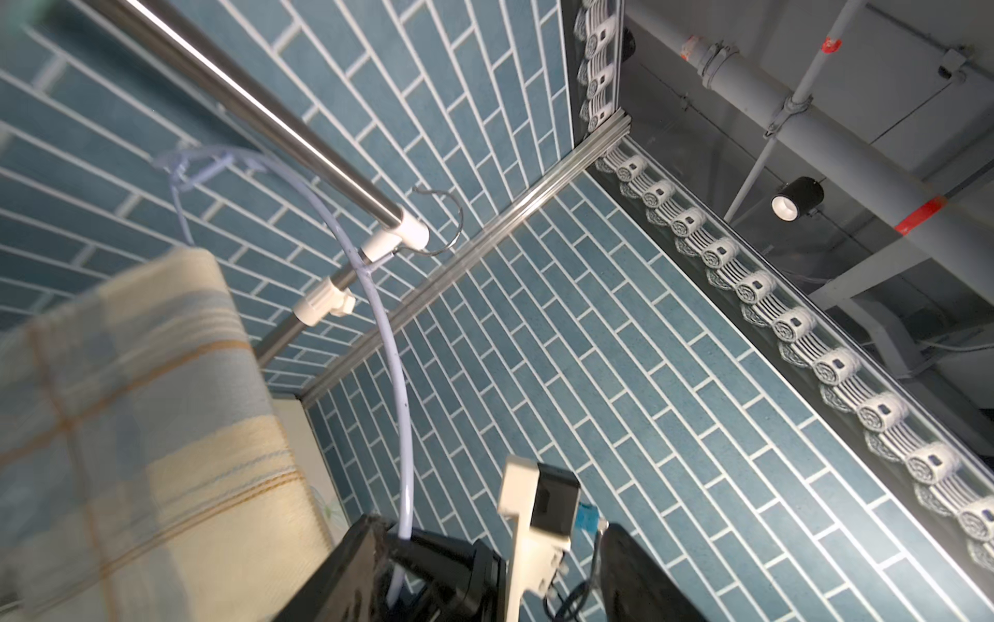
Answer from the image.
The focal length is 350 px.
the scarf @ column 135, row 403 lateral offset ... left 8.8 inches
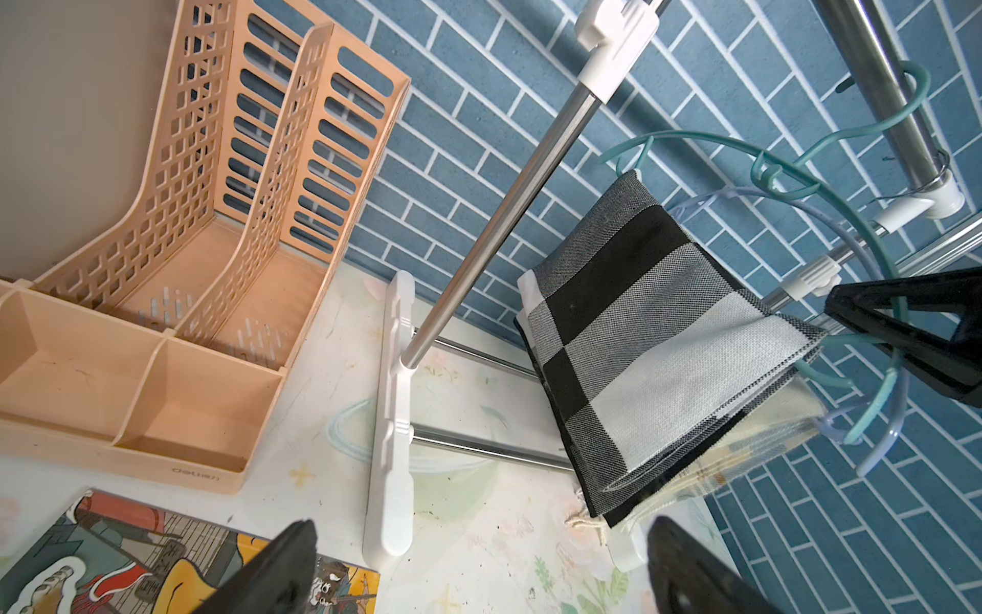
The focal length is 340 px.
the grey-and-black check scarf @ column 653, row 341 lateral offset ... right 7.2 inches
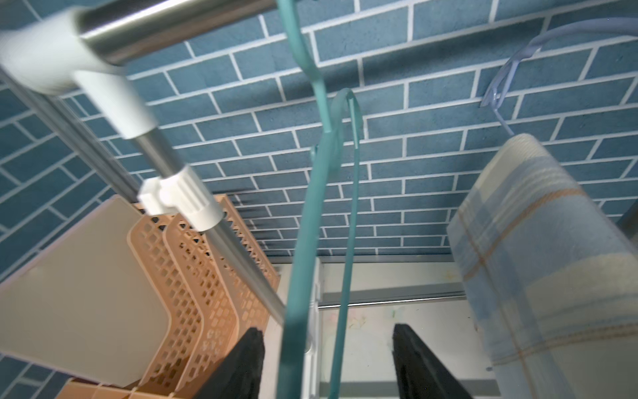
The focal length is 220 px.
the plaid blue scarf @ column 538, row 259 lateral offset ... right 7.8 inches
